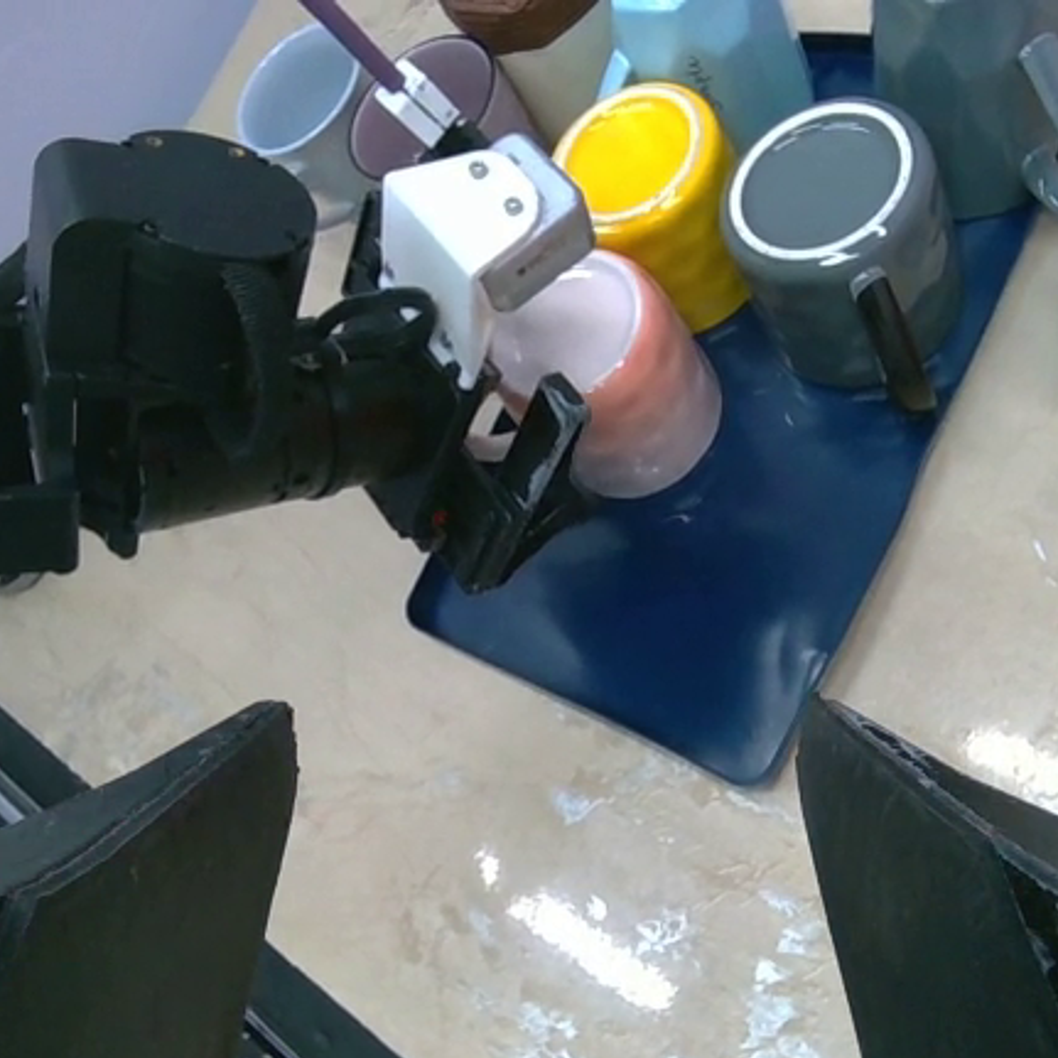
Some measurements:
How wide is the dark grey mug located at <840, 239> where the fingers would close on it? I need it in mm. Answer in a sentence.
The span of the dark grey mug located at <840, 239> from edge to edge is 81 mm.
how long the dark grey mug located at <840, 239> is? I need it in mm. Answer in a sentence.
Lengthwise, the dark grey mug located at <840, 239> comes in at around 114 mm.
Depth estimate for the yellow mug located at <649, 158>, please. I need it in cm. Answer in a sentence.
The distance from the camera to the yellow mug located at <649, 158> is 42.0 cm.
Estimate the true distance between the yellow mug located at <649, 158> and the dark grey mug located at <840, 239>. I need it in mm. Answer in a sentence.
Going straight from the yellow mug located at <649, 158> to the dark grey mug located at <840, 239> covers 104 mm.
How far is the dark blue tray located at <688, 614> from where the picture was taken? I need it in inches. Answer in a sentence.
Along the camera's viewing axis, the dark blue tray located at <688, 614> is 17.4 in out.
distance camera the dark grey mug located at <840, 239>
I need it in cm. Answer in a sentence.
Looking through the camera, the dark grey mug located at <840, 239> is about 36.3 cm away.
